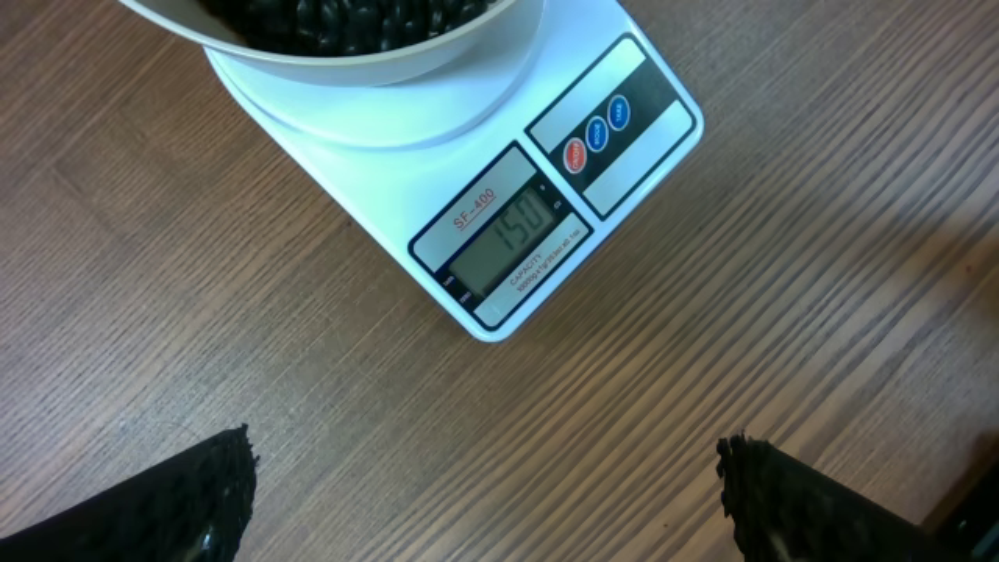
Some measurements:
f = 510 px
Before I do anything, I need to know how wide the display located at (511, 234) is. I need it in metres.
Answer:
roughly 0.019 metres
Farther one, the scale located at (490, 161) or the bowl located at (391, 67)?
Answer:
the scale
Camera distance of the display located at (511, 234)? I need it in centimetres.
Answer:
roughly 22.7 centimetres
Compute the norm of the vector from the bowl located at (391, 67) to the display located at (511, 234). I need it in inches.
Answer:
roughly 3.9 inches
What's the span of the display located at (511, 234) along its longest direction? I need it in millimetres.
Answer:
roughly 50 millimetres
